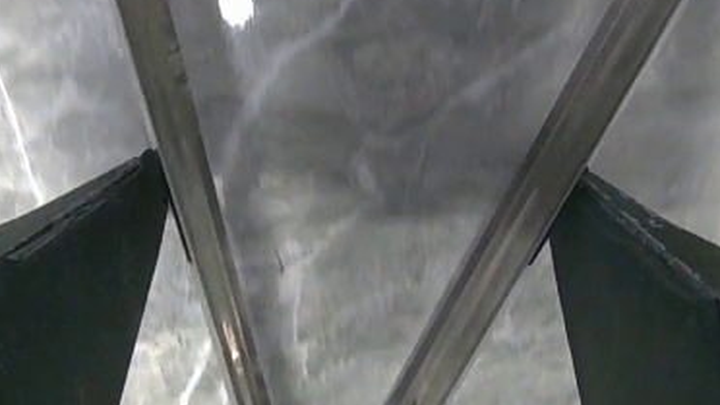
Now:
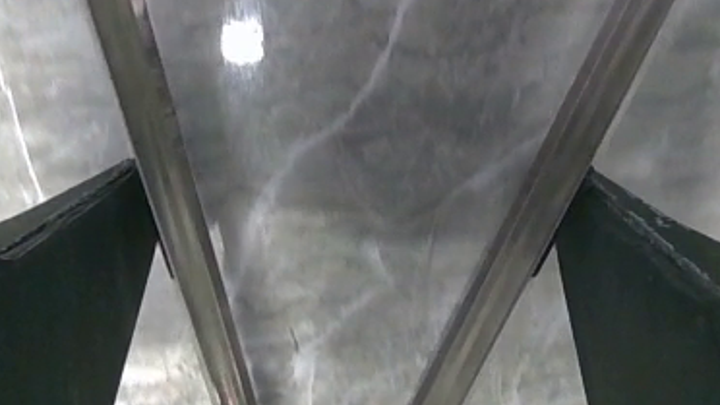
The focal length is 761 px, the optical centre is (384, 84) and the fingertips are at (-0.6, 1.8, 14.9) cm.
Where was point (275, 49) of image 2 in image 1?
out of view
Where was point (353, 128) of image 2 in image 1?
[343, 31]
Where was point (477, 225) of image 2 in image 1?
[472, 138]
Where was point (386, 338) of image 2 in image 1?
[375, 259]
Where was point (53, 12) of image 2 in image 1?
out of view
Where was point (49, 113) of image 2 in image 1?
[16, 12]
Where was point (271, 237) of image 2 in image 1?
[255, 149]
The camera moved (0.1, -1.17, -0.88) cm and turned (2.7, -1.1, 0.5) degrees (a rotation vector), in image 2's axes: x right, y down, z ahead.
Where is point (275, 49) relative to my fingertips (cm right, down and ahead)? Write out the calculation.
Match in image 1: out of view, so can't triangulate
Depth ≈ 14.2 cm
Right of the camera = (x − centre x) × depth / focal length = (275 − 384) × 14.2 / 761 = -2.0 cm
Down from the camera = (y − centre y) × depth / focal length = (49 − 84) × 14.2 / 761 = -0.7 cm
Offset = (right, down, depth) − fingertips = (-2.0, -0.7, 14.2) − (-0.6, 1.8, 14.9) = (-1.4, -2.5, -0.7) cm
Would the fingertips close on that exact spot? no
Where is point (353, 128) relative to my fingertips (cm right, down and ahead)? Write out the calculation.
Match in image 1: (343, 31)
Lens distortion: small
With the camera's turn undone = (343, 31) rotated by (-2.7, 1.1, -0.5) degrees = (357, 67)
Shift in y = 67 − 128 = -61 px
Pixels from centre = 67 − 84 = -17 px
Depth = (focal length × move down − pixels from centre × move ahead) / shift = (761 × (-1.17) − (-17) × (-0.88)) / (-61) = (-890.37 − 14.96) / (-61) = -905.33 / (-61) = 14.8 cm
Right of the camera = (x − centre x) × depth / focal length = (353 − 384) × 14.8 / 761 = -0.6 cm
Down from the camera = (y − centre y) × depth / focal length = (128 − 84) × 14.8 / 761 = 0.9 cm
Offset = (right, down, depth) − fingertips = (-0.6, 0.9, 14.8) − (-0.6, 1.8, 14.9) = (0.0, -0.9, -0.1) cm
Would the fingertips close on that exact spot? maybe
